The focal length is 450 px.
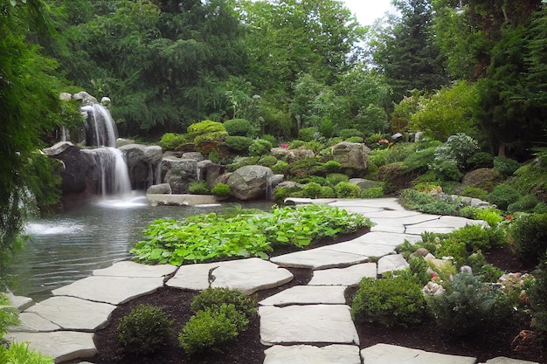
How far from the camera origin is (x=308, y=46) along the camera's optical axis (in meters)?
23.1

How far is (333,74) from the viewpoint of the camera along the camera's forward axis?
2309 cm

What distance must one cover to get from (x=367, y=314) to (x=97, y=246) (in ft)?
12.6

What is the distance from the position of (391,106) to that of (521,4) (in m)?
11.8

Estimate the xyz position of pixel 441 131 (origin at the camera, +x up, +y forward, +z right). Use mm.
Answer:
(1310, 11648, 4349)

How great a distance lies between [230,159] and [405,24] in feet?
44.4

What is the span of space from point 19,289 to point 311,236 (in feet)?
9.16

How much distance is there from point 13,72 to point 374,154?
11558mm

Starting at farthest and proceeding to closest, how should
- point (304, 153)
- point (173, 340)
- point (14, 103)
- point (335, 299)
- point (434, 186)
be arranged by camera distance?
1. point (304, 153)
2. point (434, 186)
3. point (335, 299)
4. point (173, 340)
5. point (14, 103)

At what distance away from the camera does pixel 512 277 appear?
3061 millimetres

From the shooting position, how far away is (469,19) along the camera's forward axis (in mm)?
11508

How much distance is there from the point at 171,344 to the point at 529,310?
6.50 feet

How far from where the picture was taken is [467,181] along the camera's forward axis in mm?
8570

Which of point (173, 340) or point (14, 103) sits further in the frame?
point (173, 340)

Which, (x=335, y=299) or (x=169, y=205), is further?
(x=169, y=205)

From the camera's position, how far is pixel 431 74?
21625mm

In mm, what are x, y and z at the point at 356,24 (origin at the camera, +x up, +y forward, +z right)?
(8913, 25391, 4654)

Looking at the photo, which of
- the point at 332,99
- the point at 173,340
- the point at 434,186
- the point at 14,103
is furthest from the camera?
the point at 332,99

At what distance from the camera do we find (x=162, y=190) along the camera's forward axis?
1188 centimetres

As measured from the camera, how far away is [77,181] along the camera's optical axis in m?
10.9

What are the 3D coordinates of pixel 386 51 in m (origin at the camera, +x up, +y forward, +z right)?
(6.65, 23.02, 5.78)

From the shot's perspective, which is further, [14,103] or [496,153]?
[496,153]

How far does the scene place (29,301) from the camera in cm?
308
